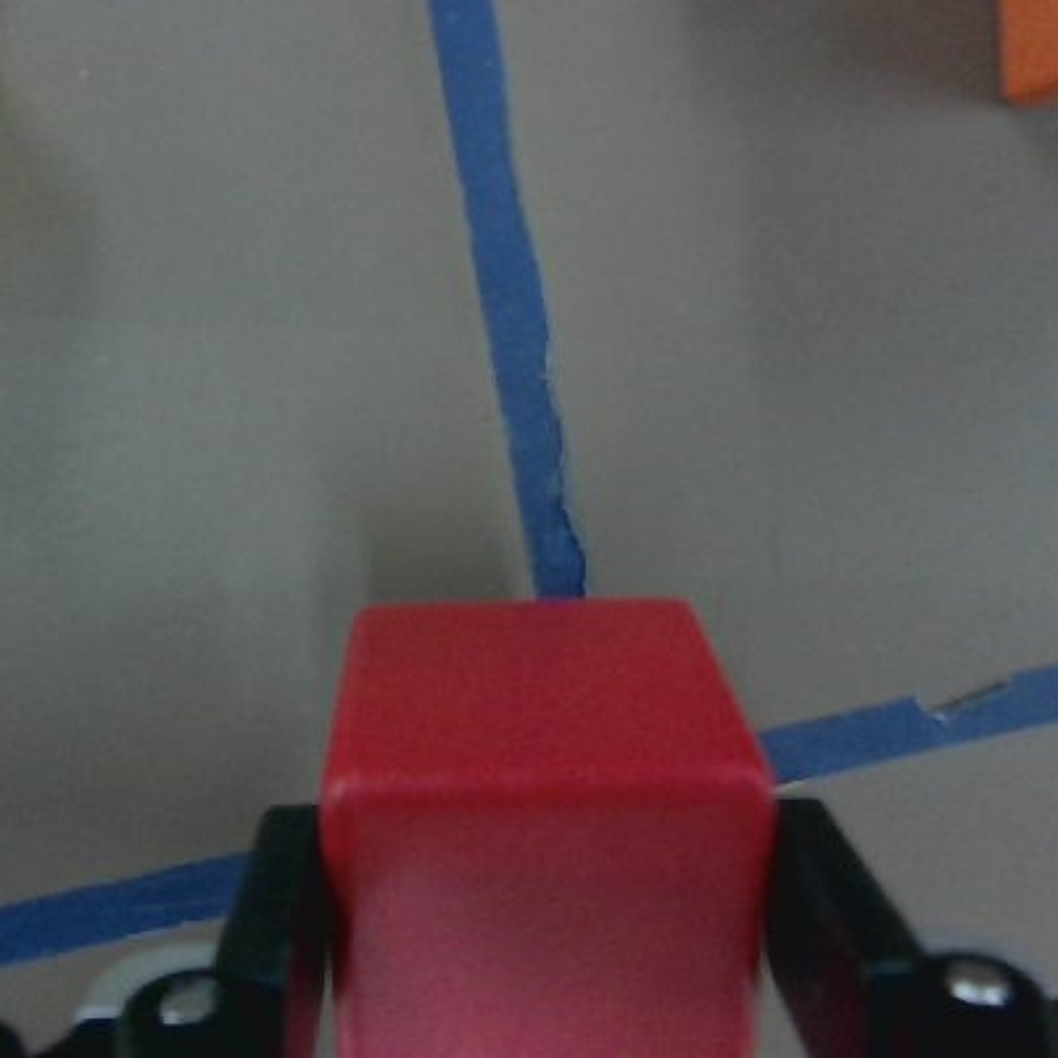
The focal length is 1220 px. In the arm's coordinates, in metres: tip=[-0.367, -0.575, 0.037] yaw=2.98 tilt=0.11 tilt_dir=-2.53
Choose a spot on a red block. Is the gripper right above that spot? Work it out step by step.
Red block: pixel (547, 821)
Going straight down, the gripper lands at: (540, 868)
Offset right in the picture ≈ -0.003 m
Offset up in the picture ≈ 0.016 m
Picture right, in the arm's axes = (cos(yaw), sin(yaw)) = (cos(2.98), sin(2.98)) = (-0.987, 0.161)
Picture up, in the arm's axes = (-sin(yaw), cos(yaw)) = (-0.161, -0.987)
Move = offset right × picture right + offset up × picture up = -0.003 × (-0.987, 0.161) + 0.016 × (-0.161, -0.987) = (0.000, -0.016) m
Goal = tip + move = (-0.367, -0.575) + (0.000, -0.016) = (-0.367, -0.591) m
Distance to move = √(0.000² + (-0.016)²) = 0.016 m
Lined up (within 0.02 m)? 0.016 < 0.02, so yes
